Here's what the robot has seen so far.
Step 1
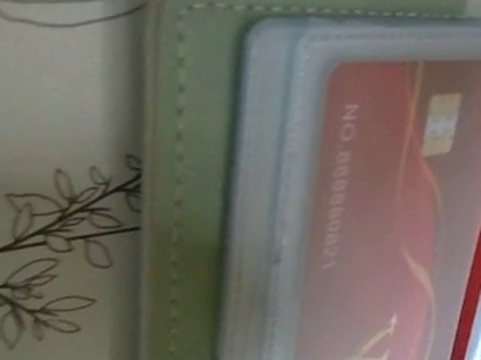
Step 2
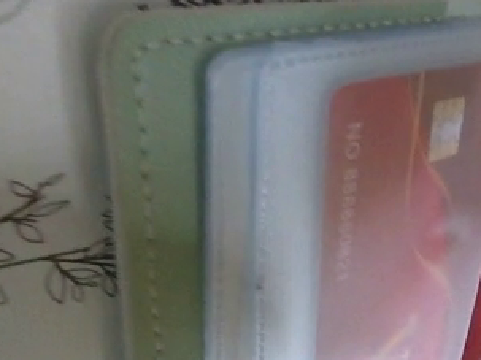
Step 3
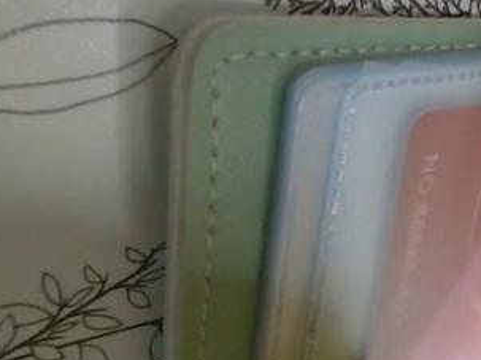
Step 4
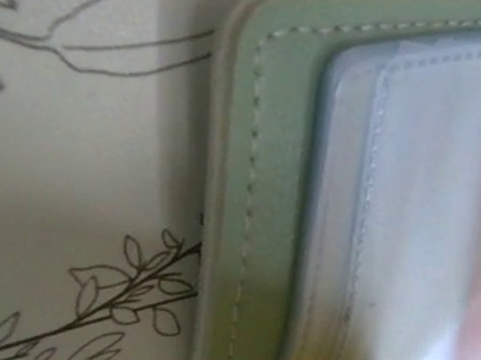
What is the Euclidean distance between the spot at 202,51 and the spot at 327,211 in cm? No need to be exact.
2 centimetres.
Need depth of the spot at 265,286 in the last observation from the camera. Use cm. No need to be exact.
7 centimetres.
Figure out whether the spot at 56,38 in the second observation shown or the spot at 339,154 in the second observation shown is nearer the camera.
The spot at 56,38 in the second observation shown.
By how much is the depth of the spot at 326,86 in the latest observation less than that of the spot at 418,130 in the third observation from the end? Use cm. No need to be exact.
4 centimetres.
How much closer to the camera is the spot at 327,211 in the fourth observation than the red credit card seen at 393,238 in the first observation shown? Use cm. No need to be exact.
3 centimetres.
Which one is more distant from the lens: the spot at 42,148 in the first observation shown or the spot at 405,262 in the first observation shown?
The spot at 405,262 in the first observation shown.
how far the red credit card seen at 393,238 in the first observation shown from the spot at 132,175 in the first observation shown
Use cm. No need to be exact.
5 centimetres.
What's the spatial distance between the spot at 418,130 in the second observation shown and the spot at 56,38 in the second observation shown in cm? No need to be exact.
6 centimetres.
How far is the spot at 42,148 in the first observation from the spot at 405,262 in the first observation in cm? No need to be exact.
6 centimetres.
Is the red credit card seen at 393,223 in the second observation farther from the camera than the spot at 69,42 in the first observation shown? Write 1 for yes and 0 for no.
1
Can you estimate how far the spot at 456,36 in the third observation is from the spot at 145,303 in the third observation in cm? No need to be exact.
5 centimetres.
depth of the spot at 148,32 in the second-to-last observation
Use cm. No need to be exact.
6 centimetres.
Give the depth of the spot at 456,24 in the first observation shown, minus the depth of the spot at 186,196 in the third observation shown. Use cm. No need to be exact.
3 centimetres.
